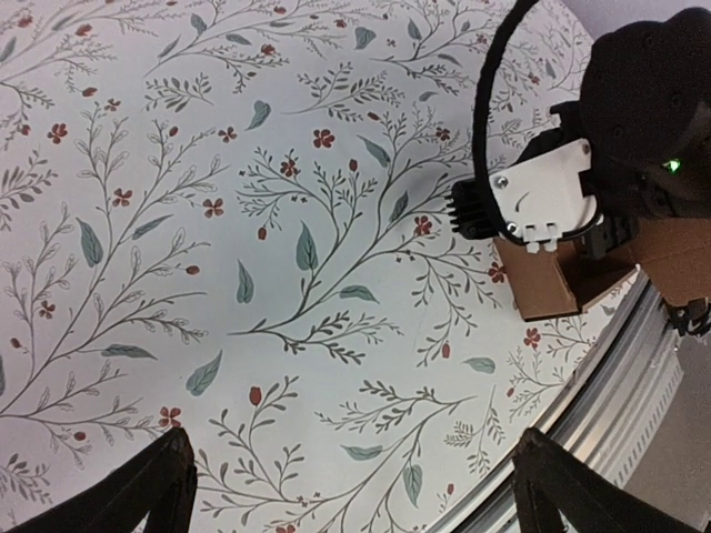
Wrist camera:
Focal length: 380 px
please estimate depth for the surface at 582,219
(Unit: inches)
7.4 in

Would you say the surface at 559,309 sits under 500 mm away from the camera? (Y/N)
Y

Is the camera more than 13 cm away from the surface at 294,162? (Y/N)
Y

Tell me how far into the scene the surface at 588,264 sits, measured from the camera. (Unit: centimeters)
29.5 cm

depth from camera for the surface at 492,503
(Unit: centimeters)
24.3 cm

